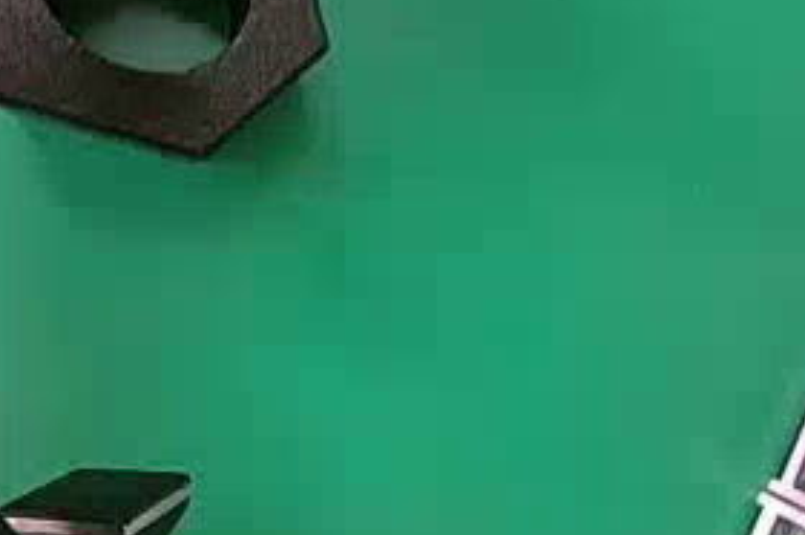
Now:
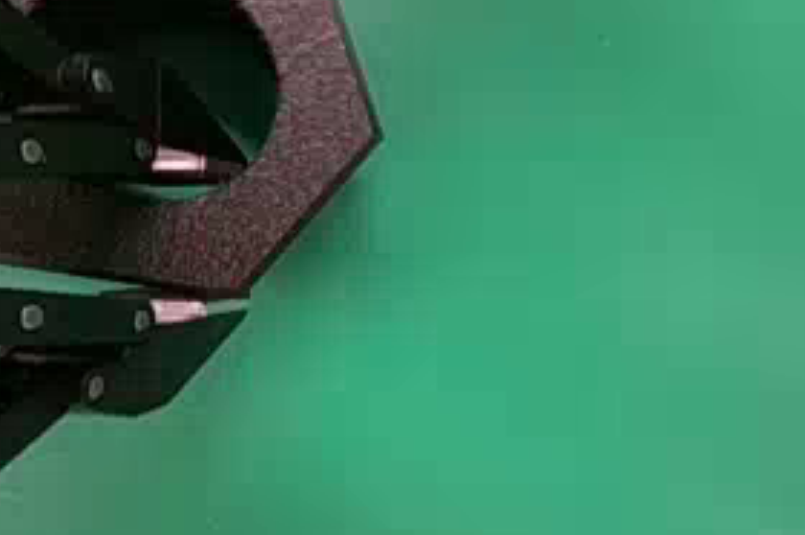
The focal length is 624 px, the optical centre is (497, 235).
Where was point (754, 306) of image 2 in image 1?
[697, 239]
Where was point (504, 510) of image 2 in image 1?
[470, 414]
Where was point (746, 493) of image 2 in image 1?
[695, 413]
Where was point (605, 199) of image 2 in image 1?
[556, 133]
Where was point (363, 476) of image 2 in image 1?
[341, 373]
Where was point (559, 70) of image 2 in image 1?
[512, 14]
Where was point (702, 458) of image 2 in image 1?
[653, 378]
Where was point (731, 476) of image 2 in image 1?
[681, 396]
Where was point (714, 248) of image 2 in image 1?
[658, 183]
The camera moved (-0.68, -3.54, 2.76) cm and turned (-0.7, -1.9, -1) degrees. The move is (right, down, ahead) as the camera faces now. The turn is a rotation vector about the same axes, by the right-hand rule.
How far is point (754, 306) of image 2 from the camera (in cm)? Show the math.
In image 1: (697, 239)
Lens distortion: small
Without the rotation = (697, 239) rotated by (0.7, 1.9, 1) degrees = (720, 235)
Shift in y = 235 − 306 = -71 px
Pixels from centre = 235 − 235 = 0 px
Depth = (focal length × move down − pixels from centre × move ahead) ÷ shift = (624 × (-3.54) − 0 × 2.76) ÷ (-71) = (-2208.96 − 0) ÷ (-71) = -2208.96 ÷ (-71) = 31.1 cm
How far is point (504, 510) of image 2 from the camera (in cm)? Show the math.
In image 1: (470, 414)
Lens distortion: small
Without the rotation = (470, 414) rotated by (0.7, 1.9, 1) degrees = (488, 405)
Shift in y = 405 − 510 = -105 px
Pixels from centre = 405 − 235 = 170 px
Depth = (focal length × move down − pixels from centre × move ahead) ÷ shift = (624 × (-3.54) − 170 × 2.76) ÷ (-105) = (-2208.96 − 469.2) ÷ (-105) = -2678.16 ÷ (-105) = 25.5 cm
